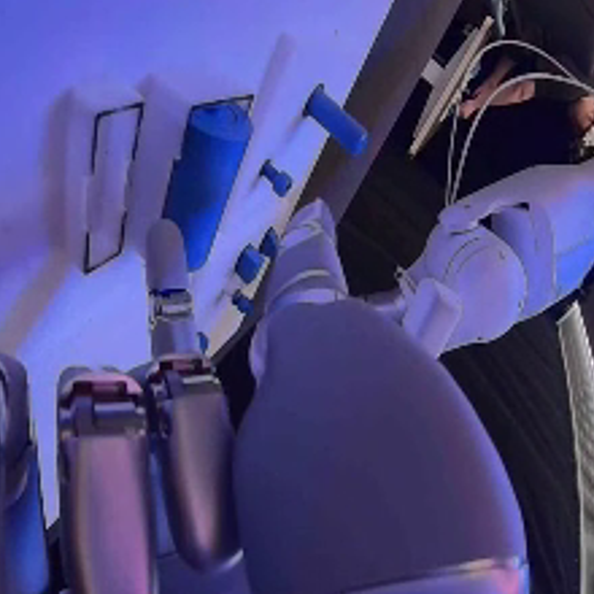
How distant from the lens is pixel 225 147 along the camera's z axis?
0.122 meters

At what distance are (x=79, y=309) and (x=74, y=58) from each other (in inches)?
3.69

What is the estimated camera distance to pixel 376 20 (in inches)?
9.87

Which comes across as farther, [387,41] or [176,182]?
[387,41]

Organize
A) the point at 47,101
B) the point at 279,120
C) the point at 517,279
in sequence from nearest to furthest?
the point at 47,101 < the point at 279,120 < the point at 517,279

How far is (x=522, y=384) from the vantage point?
6.545 ft

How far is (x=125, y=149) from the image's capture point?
0.103 m

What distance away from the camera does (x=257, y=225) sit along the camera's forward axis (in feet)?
0.956

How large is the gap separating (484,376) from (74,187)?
2.017 meters

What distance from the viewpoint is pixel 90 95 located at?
8.8 centimetres

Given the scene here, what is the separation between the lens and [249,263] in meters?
0.289

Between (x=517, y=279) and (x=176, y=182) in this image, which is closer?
(x=176, y=182)

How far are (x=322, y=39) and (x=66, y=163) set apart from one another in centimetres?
15.8

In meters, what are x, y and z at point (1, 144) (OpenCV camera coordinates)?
(-0.076, -0.034, 0.073)

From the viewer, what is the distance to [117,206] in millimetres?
115

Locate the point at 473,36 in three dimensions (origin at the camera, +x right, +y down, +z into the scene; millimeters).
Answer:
(807, -926, 1404)

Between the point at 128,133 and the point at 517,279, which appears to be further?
the point at 517,279

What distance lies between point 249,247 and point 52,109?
0.704ft

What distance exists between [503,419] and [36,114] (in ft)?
6.672

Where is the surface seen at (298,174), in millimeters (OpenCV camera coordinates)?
(2, -83, 304)

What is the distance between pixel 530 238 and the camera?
0.302 m

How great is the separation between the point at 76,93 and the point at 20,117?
0.018 metres

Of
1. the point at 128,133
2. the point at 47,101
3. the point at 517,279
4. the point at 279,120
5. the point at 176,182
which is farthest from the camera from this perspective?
the point at 517,279
